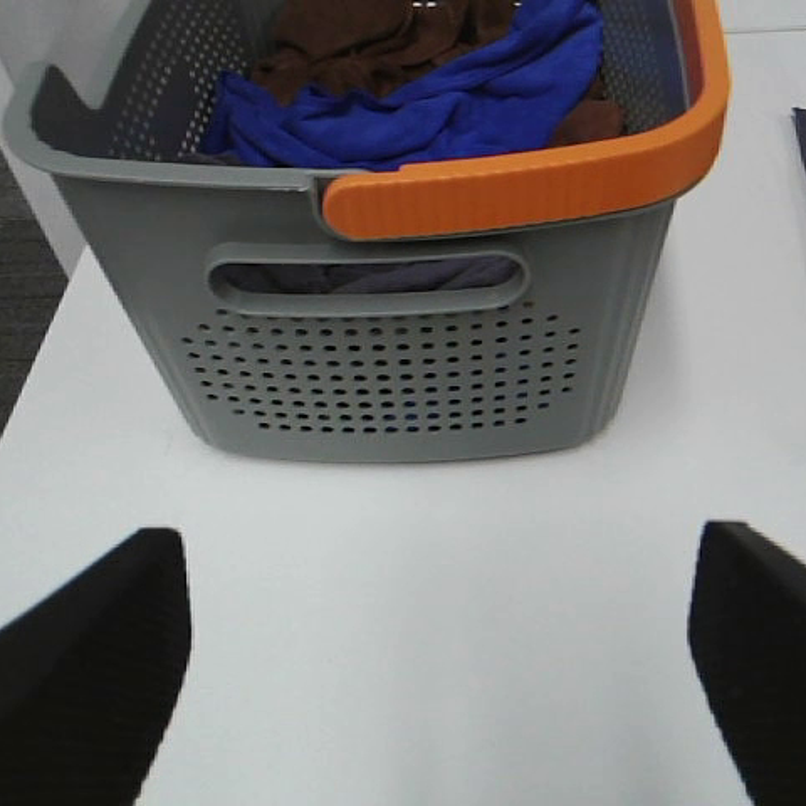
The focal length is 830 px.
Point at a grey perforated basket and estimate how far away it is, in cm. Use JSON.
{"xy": [511, 368], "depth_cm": 35.7}
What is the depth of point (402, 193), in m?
0.267
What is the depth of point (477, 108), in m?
0.538
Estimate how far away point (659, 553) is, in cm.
38.4
